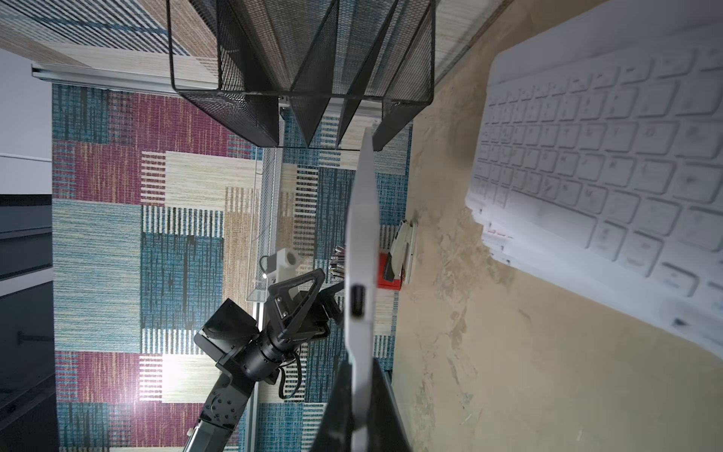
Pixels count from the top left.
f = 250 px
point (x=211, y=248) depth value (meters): 0.723
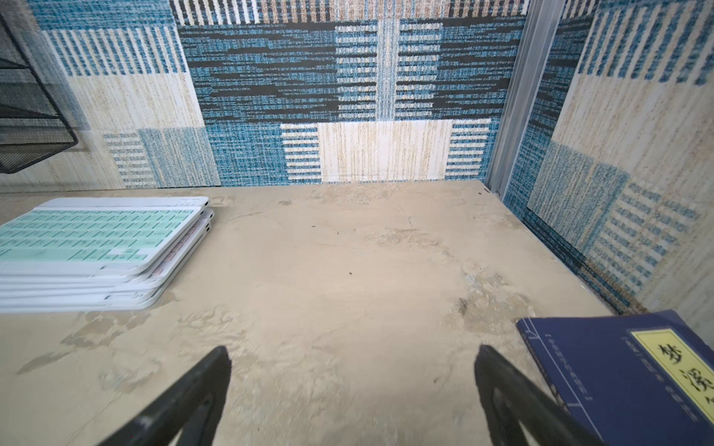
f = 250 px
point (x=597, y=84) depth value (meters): 0.305
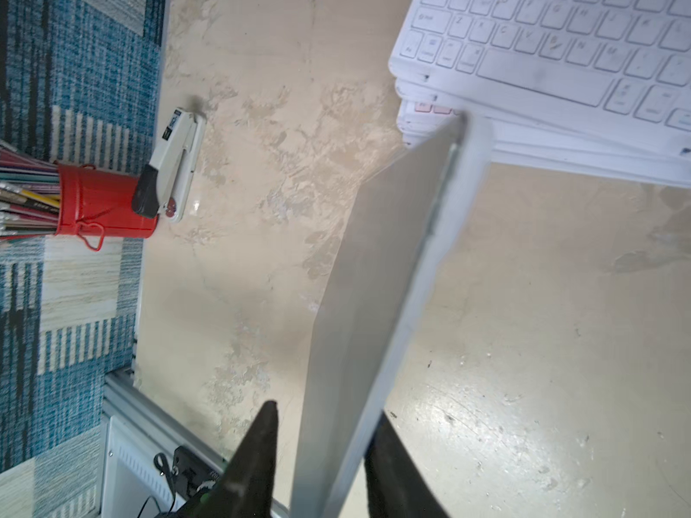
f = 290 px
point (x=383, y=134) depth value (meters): 0.300
